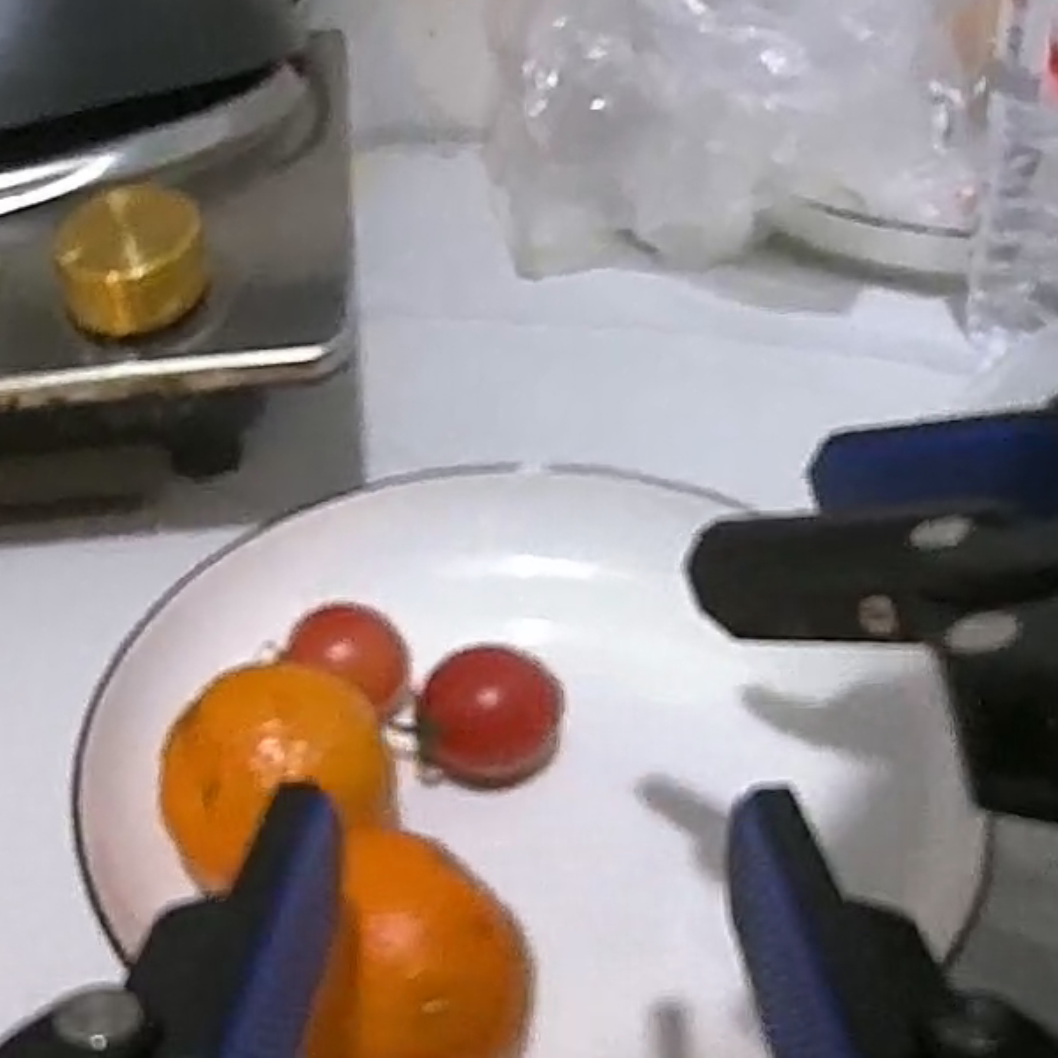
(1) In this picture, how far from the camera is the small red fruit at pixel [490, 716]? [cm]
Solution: 21.1 centimetres.
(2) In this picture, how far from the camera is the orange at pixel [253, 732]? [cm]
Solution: 17.8 centimetres.
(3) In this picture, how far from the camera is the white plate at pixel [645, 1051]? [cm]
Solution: 17.1 centimetres.
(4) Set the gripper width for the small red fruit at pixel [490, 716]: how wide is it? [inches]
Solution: 1.1 inches.
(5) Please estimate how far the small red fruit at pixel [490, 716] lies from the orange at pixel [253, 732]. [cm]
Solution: 5.1 centimetres.
